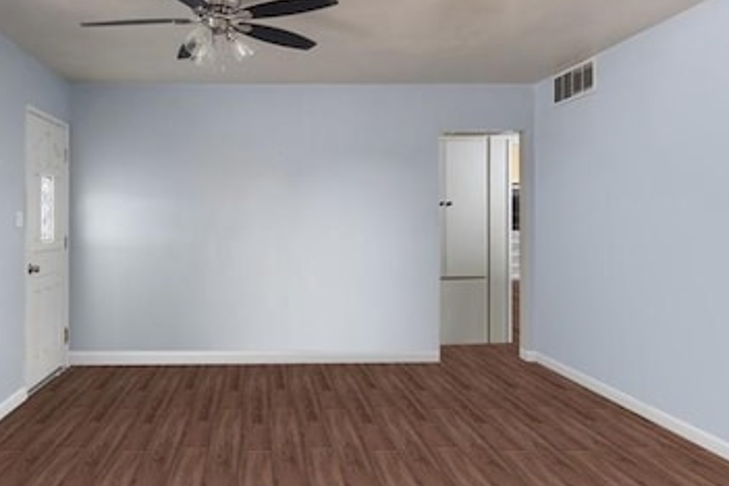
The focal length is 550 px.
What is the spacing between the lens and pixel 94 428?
3359 millimetres

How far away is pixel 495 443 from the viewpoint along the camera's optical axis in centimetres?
361

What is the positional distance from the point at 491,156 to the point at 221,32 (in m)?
3.95

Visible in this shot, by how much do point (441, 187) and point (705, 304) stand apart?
283cm

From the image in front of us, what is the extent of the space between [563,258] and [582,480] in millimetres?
2315

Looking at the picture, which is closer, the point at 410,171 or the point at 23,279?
the point at 23,279

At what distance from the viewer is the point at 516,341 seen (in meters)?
6.52

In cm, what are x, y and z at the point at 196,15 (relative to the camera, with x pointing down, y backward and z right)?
(-122, -280, -91)

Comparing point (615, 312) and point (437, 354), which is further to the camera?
point (437, 354)

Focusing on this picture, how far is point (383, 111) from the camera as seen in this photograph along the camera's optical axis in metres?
5.36

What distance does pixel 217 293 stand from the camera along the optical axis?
5084 mm

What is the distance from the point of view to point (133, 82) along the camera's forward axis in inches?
187

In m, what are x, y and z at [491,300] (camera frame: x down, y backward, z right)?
(0.60, -6.34, 1.27)

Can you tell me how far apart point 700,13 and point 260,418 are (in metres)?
3.65

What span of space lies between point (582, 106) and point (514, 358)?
2.40m

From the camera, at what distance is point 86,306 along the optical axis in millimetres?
4798

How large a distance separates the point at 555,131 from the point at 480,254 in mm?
1530

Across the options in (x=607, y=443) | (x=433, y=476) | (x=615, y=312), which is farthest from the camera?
(x=615, y=312)

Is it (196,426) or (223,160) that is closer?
(196,426)

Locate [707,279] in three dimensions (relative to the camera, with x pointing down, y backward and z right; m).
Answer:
(0.20, -3.69, 1.92)

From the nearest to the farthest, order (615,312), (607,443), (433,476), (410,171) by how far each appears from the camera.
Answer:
(433,476)
(607,443)
(615,312)
(410,171)

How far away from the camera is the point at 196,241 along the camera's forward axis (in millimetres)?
5028

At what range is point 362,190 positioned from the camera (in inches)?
210
